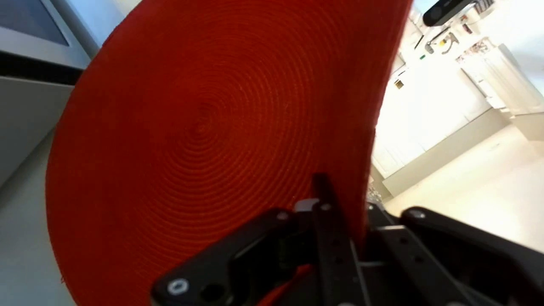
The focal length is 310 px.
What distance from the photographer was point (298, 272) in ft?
0.417

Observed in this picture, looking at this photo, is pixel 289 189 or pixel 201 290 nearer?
pixel 201 290

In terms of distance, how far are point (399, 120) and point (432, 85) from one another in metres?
0.626

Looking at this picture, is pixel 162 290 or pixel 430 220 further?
pixel 430 220

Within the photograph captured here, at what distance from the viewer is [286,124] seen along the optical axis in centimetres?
18.4

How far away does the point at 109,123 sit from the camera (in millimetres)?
229

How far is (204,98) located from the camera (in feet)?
0.703

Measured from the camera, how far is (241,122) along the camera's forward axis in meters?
0.199

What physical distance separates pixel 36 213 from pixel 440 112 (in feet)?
15.427

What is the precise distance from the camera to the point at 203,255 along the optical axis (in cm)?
9.8

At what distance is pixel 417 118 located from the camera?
4412 millimetres

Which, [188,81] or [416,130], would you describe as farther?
[416,130]

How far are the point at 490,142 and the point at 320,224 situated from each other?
493.7 centimetres

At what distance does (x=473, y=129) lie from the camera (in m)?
4.210

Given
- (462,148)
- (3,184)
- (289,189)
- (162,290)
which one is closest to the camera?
(162,290)

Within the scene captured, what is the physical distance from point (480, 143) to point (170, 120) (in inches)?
193.83

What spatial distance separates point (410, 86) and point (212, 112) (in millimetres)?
4686

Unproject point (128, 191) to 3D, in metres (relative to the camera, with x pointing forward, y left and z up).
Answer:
(0.215, 0.101, -0.026)

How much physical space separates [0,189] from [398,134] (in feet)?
15.144

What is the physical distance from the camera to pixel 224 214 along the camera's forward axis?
0.189 metres

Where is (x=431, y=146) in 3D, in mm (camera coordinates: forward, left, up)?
(4414, -2229, 115)

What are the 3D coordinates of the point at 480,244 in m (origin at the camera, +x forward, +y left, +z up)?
(0.102, -0.067, -0.029)

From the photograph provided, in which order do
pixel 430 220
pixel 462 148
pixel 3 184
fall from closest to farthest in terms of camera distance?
pixel 430 220 → pixel 3 184 → pixel 462 148
